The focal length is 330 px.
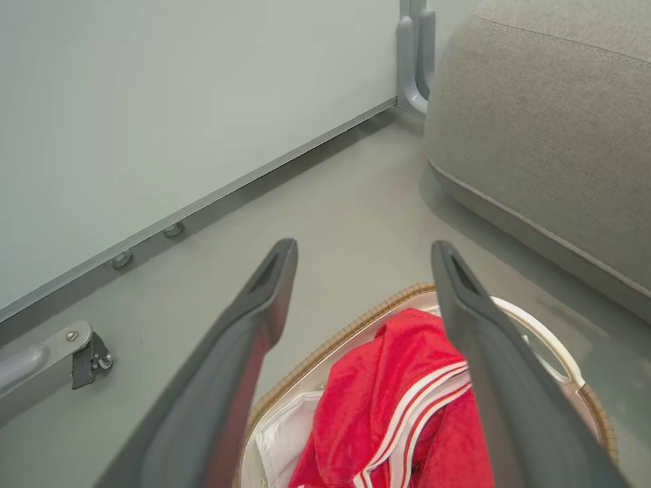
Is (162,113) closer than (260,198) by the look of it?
Yes

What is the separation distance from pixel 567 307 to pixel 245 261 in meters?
0.522

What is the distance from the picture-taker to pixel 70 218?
1.621 ft

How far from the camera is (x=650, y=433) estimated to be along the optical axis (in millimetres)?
347

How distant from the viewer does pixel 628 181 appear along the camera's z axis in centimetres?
29.1

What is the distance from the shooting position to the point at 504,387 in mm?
60

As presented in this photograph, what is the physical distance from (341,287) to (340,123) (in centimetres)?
35.7

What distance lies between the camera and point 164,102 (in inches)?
18.70

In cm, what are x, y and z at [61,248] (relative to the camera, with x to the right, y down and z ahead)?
(-39.0, 0.6, 51.2)

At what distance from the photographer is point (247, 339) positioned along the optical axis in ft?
0.240

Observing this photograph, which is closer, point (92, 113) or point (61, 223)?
point (92, 113)

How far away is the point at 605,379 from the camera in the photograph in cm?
38.9

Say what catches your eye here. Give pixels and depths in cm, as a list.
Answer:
- clothing [395, 400]: 29.2 cm

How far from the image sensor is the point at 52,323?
0.580 m

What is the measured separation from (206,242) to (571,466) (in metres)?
0.649

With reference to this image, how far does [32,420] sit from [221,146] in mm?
486

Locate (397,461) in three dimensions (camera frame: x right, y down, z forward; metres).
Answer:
(0.060, 0.182, 0.274)

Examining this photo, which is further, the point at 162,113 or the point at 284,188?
the point at 284,188
